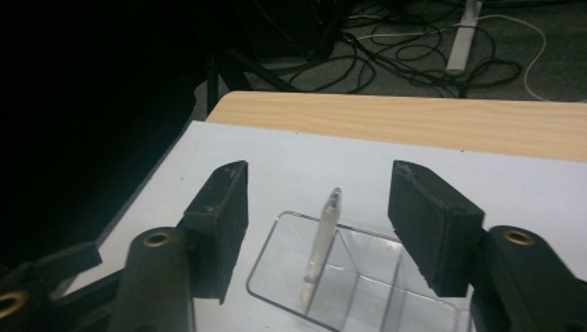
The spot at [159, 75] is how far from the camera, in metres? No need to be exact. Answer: 1.27
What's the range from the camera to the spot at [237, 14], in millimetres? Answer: 1387
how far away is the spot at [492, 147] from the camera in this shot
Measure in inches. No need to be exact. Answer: 13
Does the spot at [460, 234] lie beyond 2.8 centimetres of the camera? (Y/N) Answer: Y
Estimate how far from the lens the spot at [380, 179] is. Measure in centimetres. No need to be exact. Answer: 32
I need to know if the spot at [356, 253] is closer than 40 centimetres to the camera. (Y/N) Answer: Y
